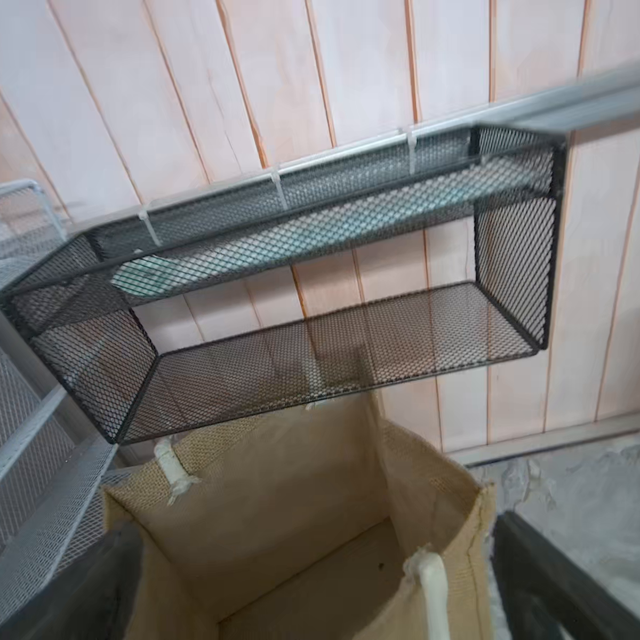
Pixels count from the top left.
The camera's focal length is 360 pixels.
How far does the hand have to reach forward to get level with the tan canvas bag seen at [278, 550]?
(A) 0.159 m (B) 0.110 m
(A)
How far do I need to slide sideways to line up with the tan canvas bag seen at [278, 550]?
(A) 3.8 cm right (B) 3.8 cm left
(B)
